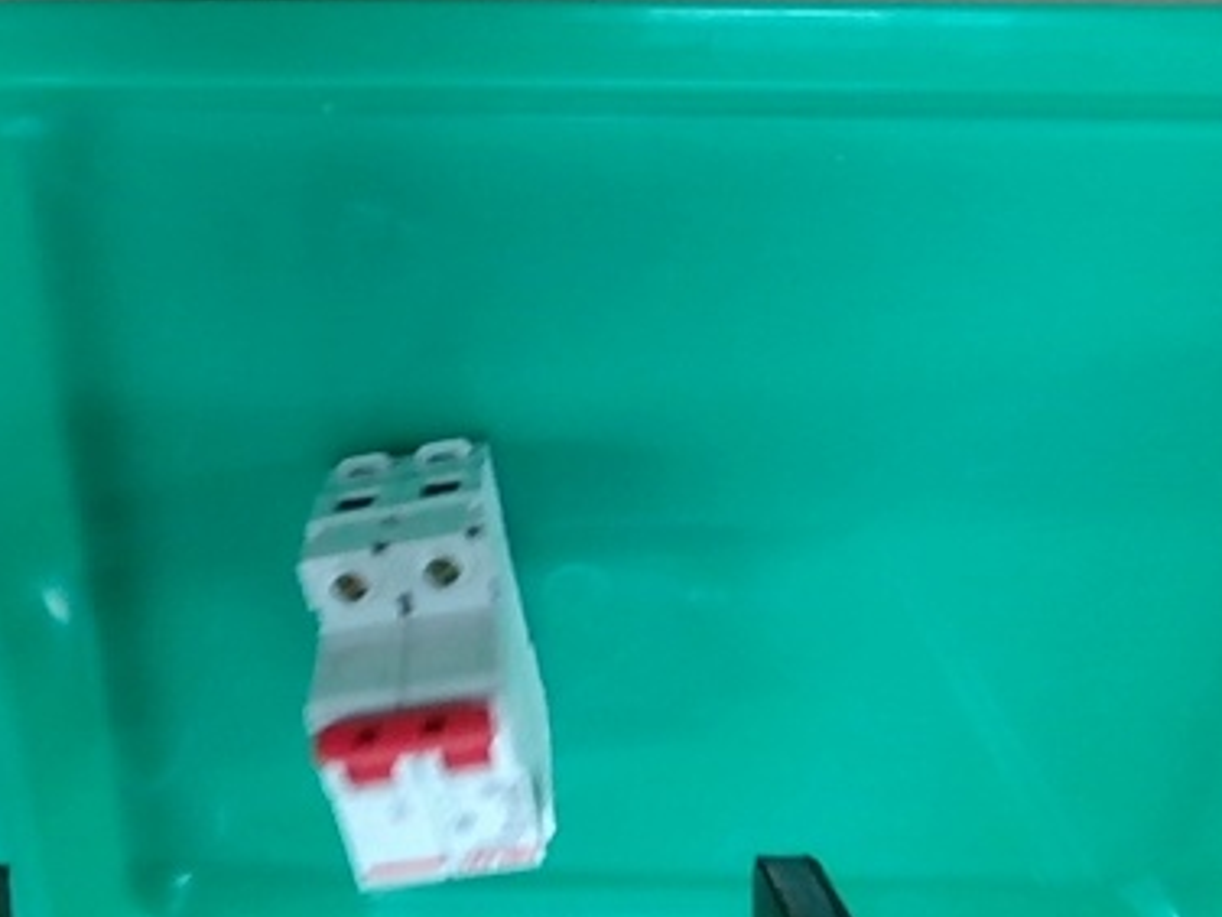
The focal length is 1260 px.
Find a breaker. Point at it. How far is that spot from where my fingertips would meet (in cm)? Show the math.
Where the fingertips would meet: pixel (383, 883), depth ≈ 16.4 cm
Breaker: pixel (424, 671), depth ≈ 22.3 cm
Forward = object depth - fingertip depth = 22.3 - 16.4 = 5.9 cm
Right of the fingertips ≈ 0.3 cm
Down from the fingertips ≈ -1.6 cm
Distance = sqrt(forward^2 + right^2 + down^2) = sqrt(5.9^2 + 0.3^2 + (-1.6)^2) = 6.1 cm
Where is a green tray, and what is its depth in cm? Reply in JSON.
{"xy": [1044, 453], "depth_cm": 26.6}
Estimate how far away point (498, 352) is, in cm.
26.0
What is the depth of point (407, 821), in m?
0.229
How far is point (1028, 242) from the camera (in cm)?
24.6
